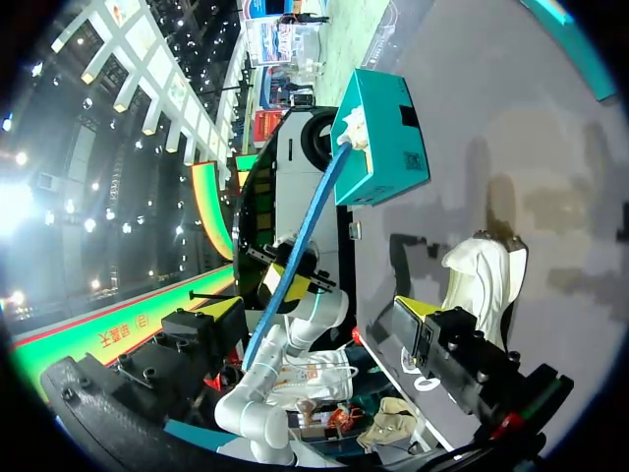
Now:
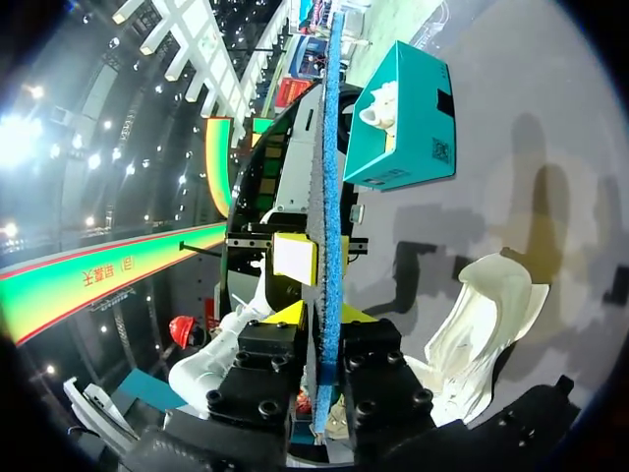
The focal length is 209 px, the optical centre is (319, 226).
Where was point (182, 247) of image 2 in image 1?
[192, 296]
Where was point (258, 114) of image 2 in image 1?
[240, 152]
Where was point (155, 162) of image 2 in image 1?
[149, 217]
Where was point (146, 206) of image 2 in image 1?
[149, 262]
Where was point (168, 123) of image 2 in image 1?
[154, 176]
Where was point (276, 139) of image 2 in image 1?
[262, 174]
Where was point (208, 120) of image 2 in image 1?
[192, 167]
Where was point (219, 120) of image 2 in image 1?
[203, 165]
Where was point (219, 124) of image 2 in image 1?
[204, 169]
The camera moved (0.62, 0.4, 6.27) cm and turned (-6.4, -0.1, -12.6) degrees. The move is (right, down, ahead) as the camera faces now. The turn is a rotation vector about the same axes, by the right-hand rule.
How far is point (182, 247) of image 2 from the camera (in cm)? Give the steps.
Same point in image 1: (192, 296)
Lens distortion: too large to triangulate
Depth ≈ 563.4 cm
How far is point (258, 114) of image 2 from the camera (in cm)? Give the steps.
Same point in image 1: (240, 152)
Lens distortion: too large to triangulate
Depth ≈ 602.2 cm
